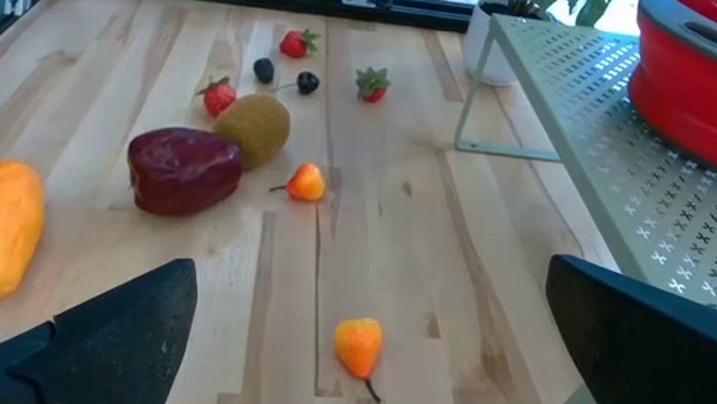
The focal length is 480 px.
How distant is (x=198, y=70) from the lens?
0.534 meters

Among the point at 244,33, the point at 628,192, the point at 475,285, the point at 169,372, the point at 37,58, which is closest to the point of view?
the point at 169,372

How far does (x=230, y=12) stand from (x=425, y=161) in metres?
0.373

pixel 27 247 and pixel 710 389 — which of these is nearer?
pixel 710 389

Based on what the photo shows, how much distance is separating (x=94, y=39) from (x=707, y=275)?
0.611m

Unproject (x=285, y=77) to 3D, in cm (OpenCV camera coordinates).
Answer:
(-8.4, -14.3, 55.5)

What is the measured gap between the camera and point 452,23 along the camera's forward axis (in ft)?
2.388

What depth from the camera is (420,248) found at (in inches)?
15.55

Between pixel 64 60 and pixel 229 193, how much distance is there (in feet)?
0.946

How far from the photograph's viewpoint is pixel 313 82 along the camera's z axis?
0.530 meters

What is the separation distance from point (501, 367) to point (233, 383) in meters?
0.175

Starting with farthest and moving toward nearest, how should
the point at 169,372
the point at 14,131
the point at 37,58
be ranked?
the point at 37,58 > the point at 14,131 > the point at 169,372

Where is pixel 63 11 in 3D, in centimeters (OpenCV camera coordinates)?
(-37.2, -24.0, 58.8)

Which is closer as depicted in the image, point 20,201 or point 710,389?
point 710,389

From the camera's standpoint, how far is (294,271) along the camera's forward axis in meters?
0.356

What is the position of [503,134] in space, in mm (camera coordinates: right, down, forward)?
(160, -75, 540)

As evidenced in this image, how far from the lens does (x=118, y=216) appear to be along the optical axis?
0.364 metres

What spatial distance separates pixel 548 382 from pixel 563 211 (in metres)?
0.185

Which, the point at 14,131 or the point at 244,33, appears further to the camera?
the point at 244,33

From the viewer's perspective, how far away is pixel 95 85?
1.583ft

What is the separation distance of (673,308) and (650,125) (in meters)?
0.263

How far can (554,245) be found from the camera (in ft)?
1.395

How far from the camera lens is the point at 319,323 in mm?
329
